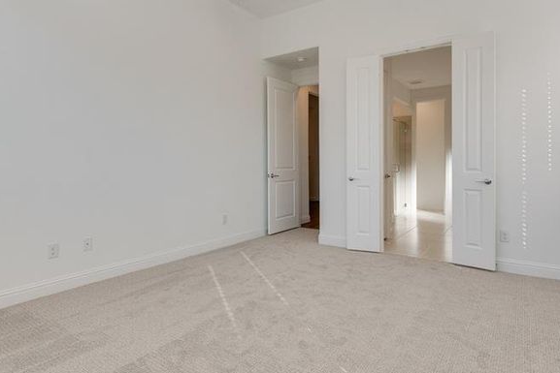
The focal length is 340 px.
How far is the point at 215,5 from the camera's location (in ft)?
13.8

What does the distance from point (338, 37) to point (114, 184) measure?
10.5 feet

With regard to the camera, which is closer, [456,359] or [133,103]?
[456,359]

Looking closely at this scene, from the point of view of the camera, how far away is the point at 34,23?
8.96 feet

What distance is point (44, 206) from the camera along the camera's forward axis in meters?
2.88

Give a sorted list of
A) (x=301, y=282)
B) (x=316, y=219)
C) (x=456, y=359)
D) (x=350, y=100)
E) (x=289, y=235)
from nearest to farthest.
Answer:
1. (x=456, y=359)
2. (x=301, y=282)
3. (x=350, y=100)
4. (x=289, y=235)
5. (x=316, y=219)

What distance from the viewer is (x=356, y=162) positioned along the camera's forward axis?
4187 mm

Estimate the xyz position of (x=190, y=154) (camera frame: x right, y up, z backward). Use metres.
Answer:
(-1.04, 0.39, -4.04)

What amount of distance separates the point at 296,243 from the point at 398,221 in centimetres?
273

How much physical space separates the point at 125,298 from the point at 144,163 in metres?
1.37

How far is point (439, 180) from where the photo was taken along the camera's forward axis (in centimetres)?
772

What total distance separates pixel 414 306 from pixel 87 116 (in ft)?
10.4

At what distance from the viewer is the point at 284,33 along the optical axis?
4755 millimetres

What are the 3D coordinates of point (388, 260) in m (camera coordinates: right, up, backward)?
(1.21, -0.80, -3.76)

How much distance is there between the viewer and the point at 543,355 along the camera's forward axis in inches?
73.9

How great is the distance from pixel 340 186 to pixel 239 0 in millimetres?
2801

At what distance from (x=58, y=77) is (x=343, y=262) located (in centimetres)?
320

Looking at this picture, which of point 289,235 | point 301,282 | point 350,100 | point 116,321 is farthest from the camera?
point 289,235

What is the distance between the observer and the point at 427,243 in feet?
14.9

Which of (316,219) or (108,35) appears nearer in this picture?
(108,35)

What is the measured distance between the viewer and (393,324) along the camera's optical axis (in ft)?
7.50

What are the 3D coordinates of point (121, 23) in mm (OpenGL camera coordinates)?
(-1532, 1598, -3279)

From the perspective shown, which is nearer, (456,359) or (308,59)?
(456,359)
